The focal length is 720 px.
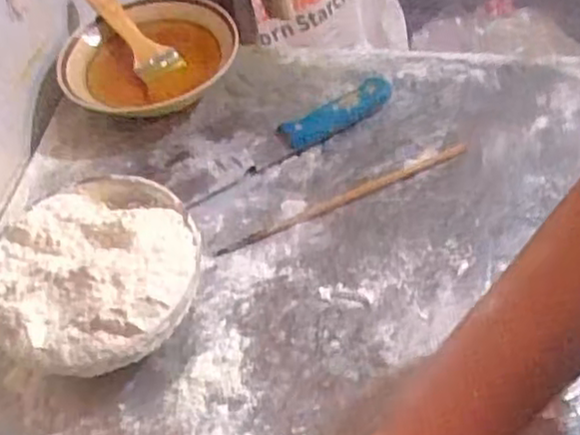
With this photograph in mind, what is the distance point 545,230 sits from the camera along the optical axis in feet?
1.272

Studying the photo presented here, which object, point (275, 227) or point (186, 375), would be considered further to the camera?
point (275, 227)

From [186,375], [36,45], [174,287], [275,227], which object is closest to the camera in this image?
[174,287]

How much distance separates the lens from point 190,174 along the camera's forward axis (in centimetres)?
64.7

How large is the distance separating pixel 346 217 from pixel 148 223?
0.557 feet

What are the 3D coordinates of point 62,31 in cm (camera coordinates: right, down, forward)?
(-22.1, -18.3, 71.8)

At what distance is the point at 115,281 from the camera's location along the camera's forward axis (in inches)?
18.96

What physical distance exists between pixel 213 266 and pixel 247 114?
0.186 meters

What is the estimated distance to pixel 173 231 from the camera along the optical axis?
20.50 inches

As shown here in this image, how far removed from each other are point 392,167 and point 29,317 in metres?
0.317

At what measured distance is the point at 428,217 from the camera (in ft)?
1.957

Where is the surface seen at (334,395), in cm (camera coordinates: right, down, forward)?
(3.3, 12.7, 51.5)

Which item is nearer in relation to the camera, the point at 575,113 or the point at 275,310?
the point at 275,310

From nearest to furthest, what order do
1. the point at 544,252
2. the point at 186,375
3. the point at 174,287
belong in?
the point at 544,252, the point at 174,287, the point at 186,375

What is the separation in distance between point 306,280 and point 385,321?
72 mm

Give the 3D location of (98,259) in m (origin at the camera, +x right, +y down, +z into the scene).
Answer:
(-0.128, 0.028, 0.497)

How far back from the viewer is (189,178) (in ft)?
2.111

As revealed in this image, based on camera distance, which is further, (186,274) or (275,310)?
(275,310)

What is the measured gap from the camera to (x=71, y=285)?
1.614 ft

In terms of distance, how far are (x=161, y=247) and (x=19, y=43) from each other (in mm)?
297

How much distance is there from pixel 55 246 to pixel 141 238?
0.065 metres

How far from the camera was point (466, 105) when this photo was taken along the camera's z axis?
65.0 centimetres

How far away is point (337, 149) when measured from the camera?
65.3cm
